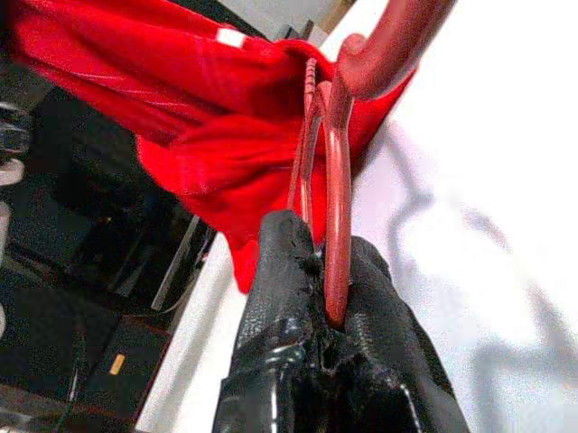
- closer one (point column 437, row 322, point column 545, row 368): point column 545, row 368
- point column 194, row 317 to point column 545, row 368 dist (millimeters): 487
- camera depth of point column 194, row 317 (millimeters): 527
- additional distance point column 442, row 304 beyond point column 573, row 287 (millimeters): 36
